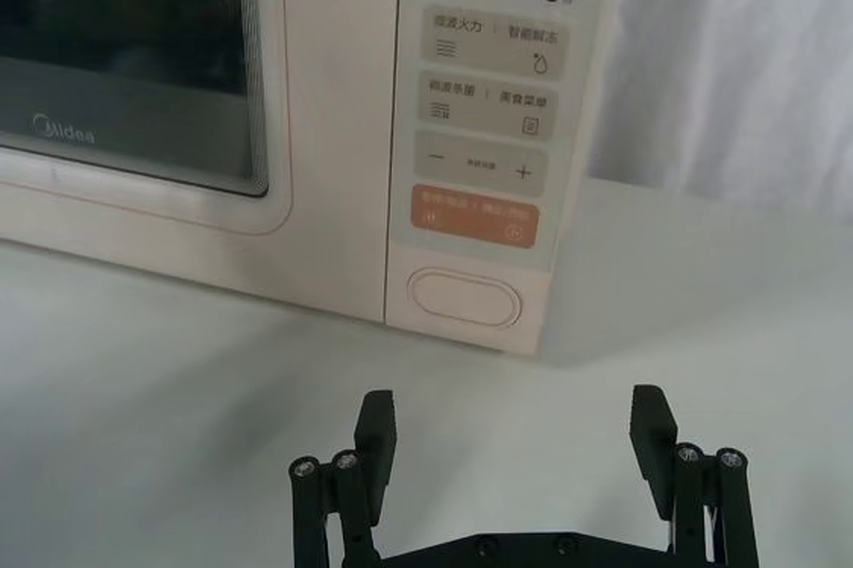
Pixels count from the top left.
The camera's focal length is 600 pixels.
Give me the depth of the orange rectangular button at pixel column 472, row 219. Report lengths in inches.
10.9 inches or so.
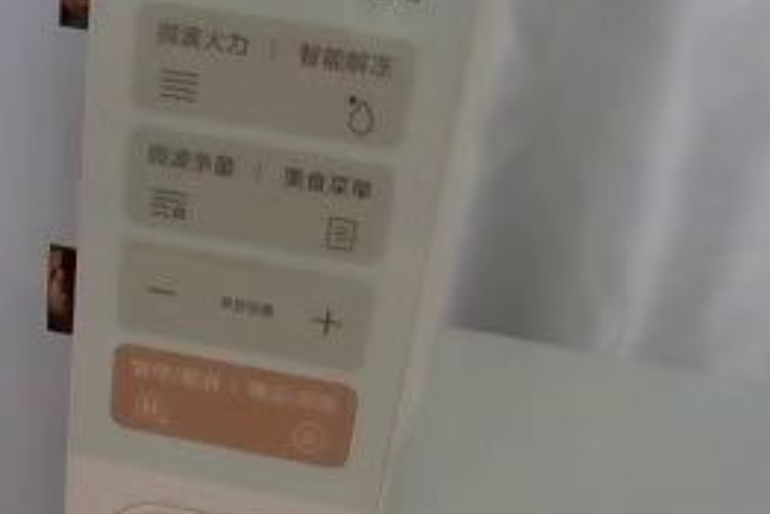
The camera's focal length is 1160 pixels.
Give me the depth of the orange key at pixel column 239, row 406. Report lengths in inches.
10.9 inches or so.
